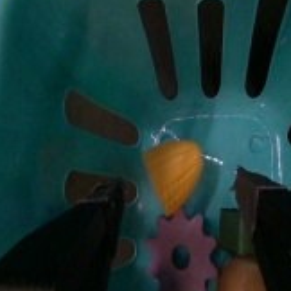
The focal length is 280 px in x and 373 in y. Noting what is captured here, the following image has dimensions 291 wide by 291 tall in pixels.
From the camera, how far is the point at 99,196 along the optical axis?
120 mm

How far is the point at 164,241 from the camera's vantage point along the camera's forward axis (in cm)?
20.2

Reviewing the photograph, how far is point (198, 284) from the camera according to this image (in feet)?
0.633

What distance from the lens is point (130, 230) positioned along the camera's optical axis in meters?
0.210

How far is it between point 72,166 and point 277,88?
0.133 metres

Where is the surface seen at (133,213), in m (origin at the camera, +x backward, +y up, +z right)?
(-0.212, -0.038, -0.009)

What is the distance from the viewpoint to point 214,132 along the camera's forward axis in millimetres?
206

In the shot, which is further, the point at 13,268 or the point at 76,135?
the point at 76,135

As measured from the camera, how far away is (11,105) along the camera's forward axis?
120 millimetres

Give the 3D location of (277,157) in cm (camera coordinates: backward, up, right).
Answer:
(-19.3, -0.6, 9.3)

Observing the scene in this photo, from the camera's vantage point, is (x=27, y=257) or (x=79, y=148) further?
(x=79, y=148)

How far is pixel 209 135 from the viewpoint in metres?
0.206

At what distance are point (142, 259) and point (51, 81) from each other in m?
0.120

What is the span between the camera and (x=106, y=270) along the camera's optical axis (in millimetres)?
117

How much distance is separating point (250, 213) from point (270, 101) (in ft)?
0.291

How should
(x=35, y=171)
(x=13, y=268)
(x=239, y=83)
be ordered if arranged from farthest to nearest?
(x=239, y=83), (x=35, y=171), (x=13, y=268)

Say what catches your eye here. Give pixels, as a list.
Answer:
- basket [61, 31]
